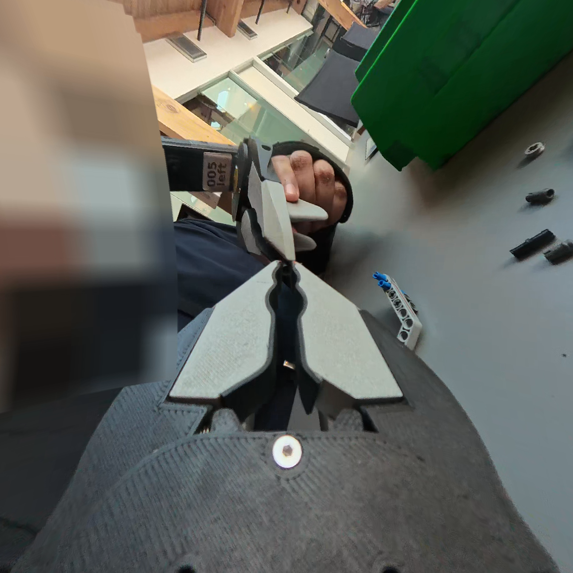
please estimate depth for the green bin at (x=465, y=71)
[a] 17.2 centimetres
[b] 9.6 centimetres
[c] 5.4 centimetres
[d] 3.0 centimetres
a
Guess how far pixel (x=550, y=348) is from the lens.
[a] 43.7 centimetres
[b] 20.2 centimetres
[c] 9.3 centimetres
c
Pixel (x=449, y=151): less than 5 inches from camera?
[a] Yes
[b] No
b
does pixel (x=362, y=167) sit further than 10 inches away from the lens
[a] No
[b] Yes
b
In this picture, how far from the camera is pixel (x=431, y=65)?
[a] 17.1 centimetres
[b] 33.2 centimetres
a
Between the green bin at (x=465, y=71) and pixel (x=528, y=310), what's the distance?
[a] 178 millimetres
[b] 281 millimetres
a
